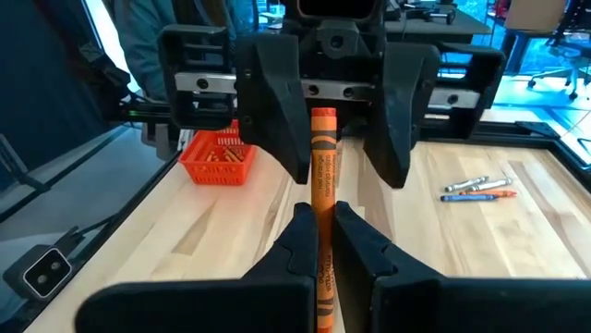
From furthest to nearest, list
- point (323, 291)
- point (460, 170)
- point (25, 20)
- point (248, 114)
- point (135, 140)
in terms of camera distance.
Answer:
point (135, 140) > point (25, 20) > point (460, 170) > point (248, 114) > point (323, 291)

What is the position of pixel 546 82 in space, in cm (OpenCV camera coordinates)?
(259.0, -88.1, 313.1)

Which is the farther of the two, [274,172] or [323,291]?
[274,172]

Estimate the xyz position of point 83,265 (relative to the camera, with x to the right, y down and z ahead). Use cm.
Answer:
(-28.6, 13.0, 38.8)

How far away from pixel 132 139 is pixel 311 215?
8.677ft

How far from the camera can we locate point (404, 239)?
41.5 centimetres

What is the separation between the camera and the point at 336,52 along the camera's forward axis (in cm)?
16.5

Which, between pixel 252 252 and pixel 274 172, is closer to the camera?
pixel 252 252

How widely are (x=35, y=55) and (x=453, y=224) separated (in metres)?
2.482

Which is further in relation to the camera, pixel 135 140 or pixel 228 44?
pixel 135 140

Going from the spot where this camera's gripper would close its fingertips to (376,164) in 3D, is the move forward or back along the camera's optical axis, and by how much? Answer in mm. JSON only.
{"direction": "forward", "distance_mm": 24}

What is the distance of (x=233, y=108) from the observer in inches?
7.10

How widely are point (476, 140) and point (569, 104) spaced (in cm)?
302.7

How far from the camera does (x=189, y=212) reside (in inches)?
18.39

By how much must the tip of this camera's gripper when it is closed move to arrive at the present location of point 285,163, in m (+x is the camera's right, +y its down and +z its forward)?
(-0.017, -0.020, 0.011)

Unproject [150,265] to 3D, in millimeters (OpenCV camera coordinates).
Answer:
(-197, 130, 386)

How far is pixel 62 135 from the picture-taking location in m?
2.102

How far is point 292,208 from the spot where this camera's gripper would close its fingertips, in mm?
366

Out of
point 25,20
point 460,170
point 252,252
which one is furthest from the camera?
point 25,20

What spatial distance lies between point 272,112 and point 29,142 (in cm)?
250.0

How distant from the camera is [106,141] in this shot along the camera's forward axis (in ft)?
7.664

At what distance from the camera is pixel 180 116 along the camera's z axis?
0.582 ft

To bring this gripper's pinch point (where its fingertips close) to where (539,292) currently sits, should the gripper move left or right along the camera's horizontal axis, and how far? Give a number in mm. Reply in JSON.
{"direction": "right", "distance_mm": 17}

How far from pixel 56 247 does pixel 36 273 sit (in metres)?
0.033

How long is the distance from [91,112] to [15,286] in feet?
7.849

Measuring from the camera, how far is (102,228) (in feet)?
1.450

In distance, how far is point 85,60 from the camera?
0.694 meters
